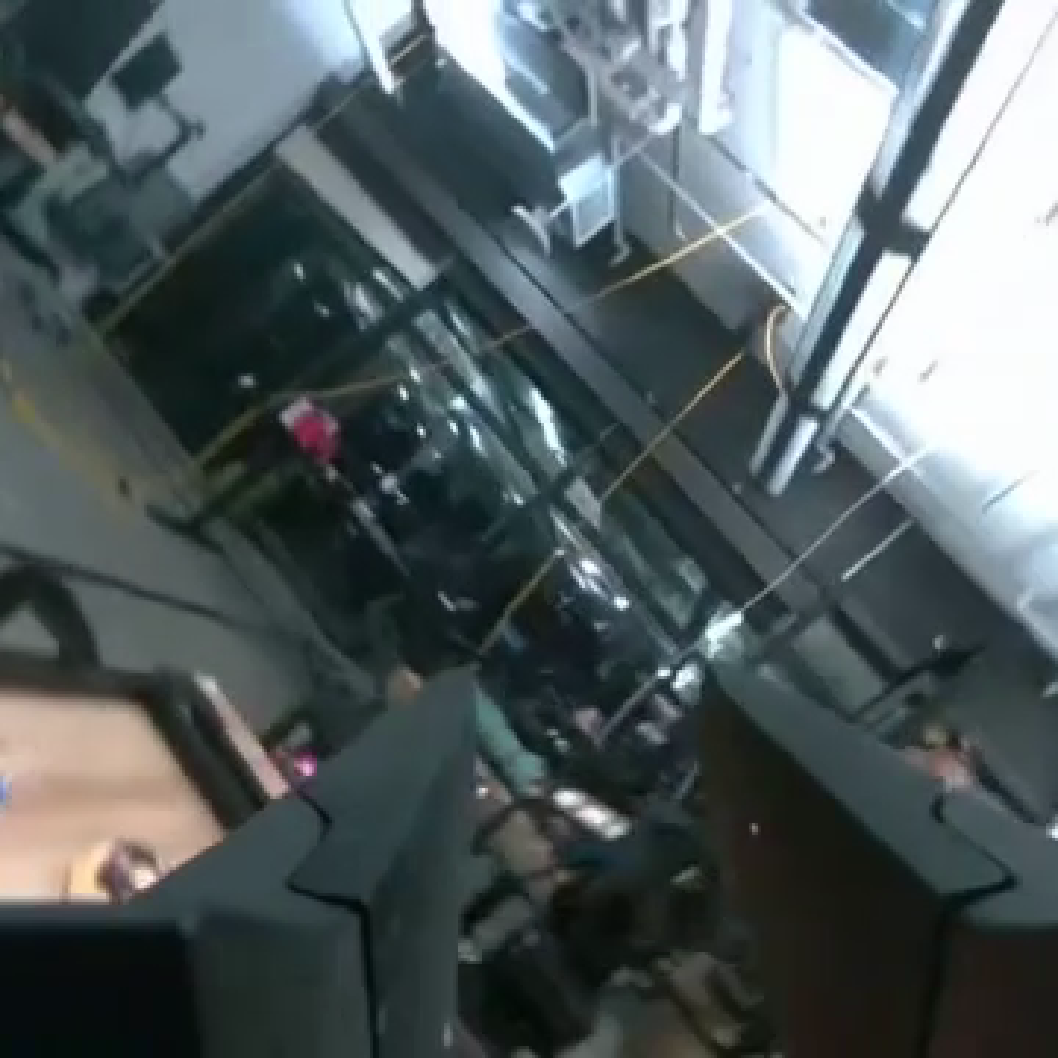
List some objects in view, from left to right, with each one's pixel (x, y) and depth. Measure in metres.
black office chair: [98, 224]; 5.145 m
red object: [312, 430]; 5.196 m

